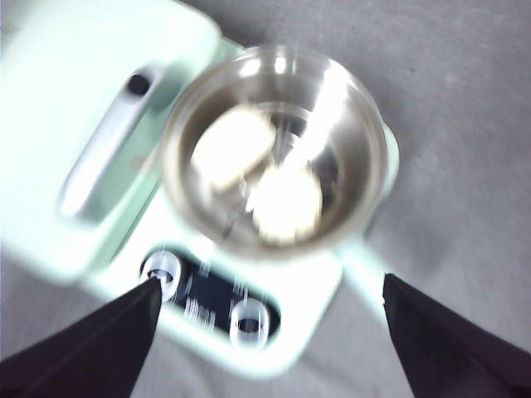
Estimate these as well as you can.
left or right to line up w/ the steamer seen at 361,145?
right
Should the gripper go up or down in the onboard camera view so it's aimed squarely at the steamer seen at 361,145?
up
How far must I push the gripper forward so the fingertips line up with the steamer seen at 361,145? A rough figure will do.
6 inches
